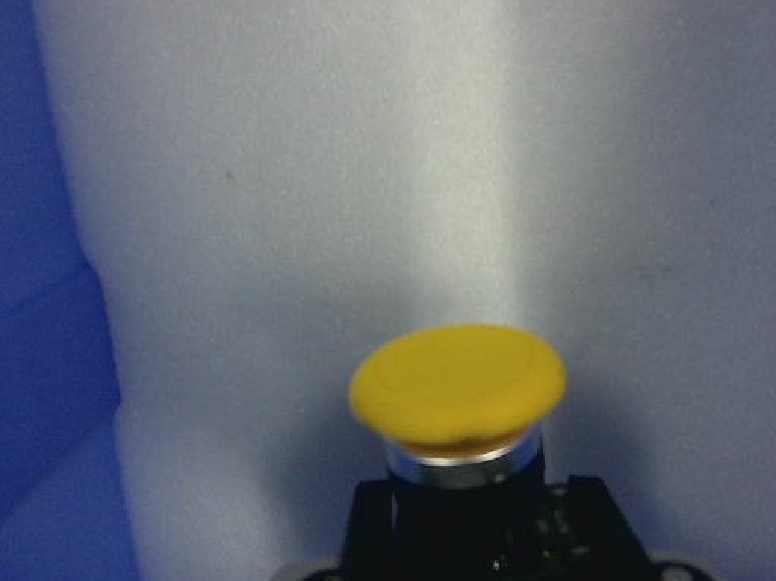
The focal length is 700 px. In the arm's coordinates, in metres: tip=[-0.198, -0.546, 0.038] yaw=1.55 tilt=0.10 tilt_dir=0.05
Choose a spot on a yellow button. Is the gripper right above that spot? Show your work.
Yellow button: at (466, 386)
Spot straight below the gripper: (481, 527)
Offset right in the picture ≈ -0.004 m
Offset up in the picture ≈ 0.042 m
Picture right, in the arm's axes = (cos(yaw), sin(yaw)) = (cos(1.55), sin(1.55)) = (0.021, 1.000)
Picture up, in the arm's axes = (-sin(yaw), cos(yaw)) = (-1.000, 0.021)
Move = offset right × picture right + offset up × picture up = -0.004 × (0.021, 1.000) + 0.042 × (-1.000, 0.021) = (-0.042, -0.003) m
Target = tip + move = (-0.198, -0.546) + (-0.042, -0.003) = (-0.240, -0.549) m
Length of the move = √((-0.042)² + (-0.003)²) = 0.042 m
Lined up (within 0.02 m)? 0.042 ≥ 0.02, so no
